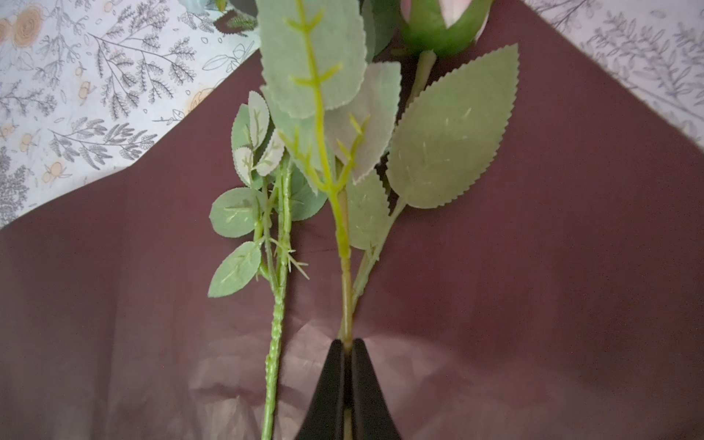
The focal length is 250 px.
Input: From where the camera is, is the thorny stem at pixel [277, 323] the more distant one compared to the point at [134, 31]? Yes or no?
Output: no
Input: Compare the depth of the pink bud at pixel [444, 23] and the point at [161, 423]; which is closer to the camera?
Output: the pink bud at pixel [444, 23]
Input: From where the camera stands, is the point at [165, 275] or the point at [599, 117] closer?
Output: the point at [599, 117]
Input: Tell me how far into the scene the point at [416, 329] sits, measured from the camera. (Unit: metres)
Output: approx. 0.120 metres
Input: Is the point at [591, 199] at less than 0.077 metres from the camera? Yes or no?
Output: no
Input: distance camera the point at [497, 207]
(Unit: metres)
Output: approx. 0.118 metres
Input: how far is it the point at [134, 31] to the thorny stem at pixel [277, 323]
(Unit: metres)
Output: approx. 0.235 metres
